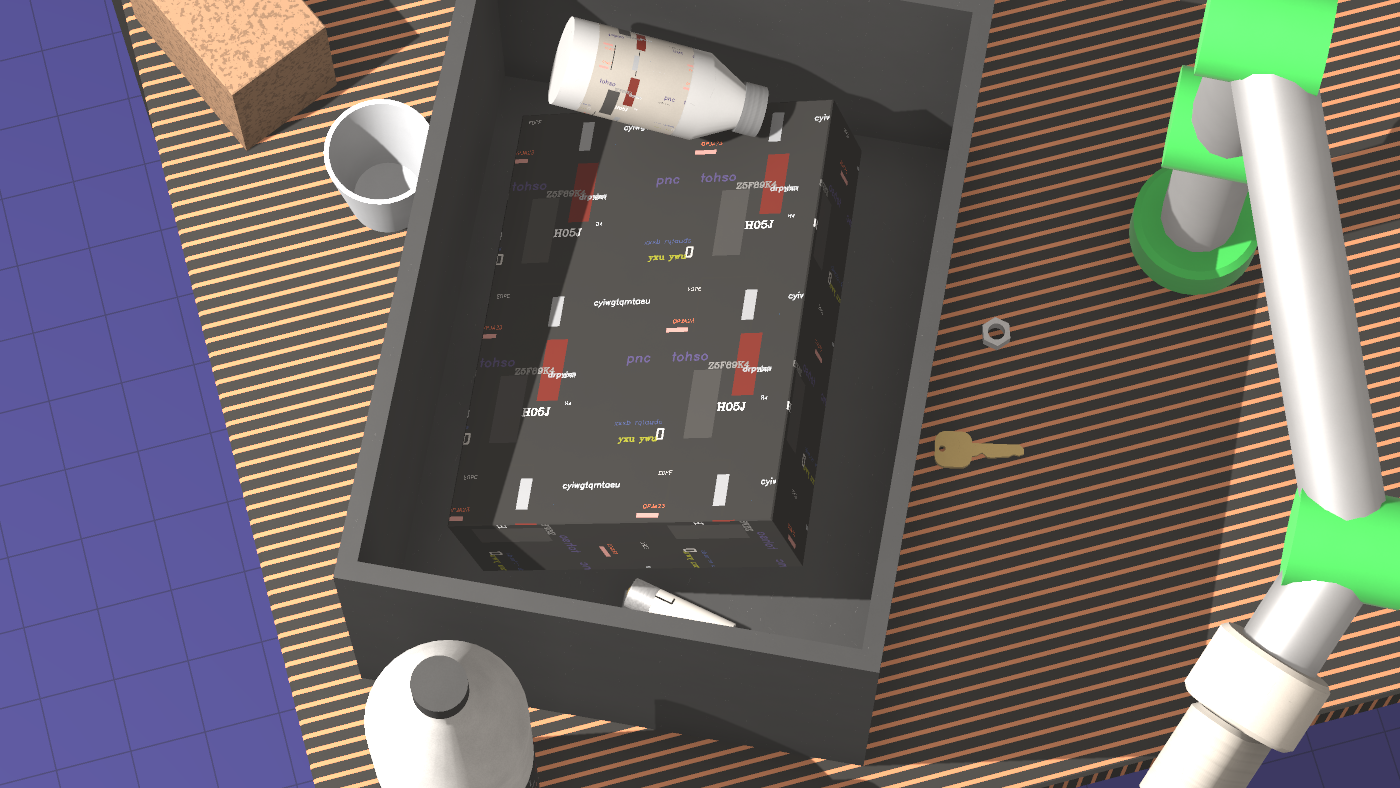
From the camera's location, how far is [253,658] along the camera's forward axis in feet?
11.386

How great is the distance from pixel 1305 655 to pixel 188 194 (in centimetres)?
77.1

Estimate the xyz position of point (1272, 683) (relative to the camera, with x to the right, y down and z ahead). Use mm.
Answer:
(302, 153, 2324)

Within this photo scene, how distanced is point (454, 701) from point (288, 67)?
0.521 meters

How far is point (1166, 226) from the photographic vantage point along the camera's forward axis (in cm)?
264.0

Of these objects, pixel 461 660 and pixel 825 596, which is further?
pixel 825 596

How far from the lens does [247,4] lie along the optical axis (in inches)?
103.54

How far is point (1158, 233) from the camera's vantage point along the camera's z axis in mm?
2649

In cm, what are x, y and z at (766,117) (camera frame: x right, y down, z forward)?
(3.9, -16.1, 257.4)

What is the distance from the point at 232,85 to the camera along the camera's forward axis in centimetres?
261.4

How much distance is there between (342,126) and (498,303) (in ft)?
0.510

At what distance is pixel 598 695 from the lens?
99.80 inches

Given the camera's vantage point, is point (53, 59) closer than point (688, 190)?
No

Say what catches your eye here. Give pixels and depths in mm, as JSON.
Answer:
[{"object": "cup", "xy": [377, 161], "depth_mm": 2691}, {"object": "key", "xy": [966, 450], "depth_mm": 2639}]

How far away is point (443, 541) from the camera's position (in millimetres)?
2621

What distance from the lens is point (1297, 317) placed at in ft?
7.556

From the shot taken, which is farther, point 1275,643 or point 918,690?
point 918,690

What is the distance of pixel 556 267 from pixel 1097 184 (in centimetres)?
35.4
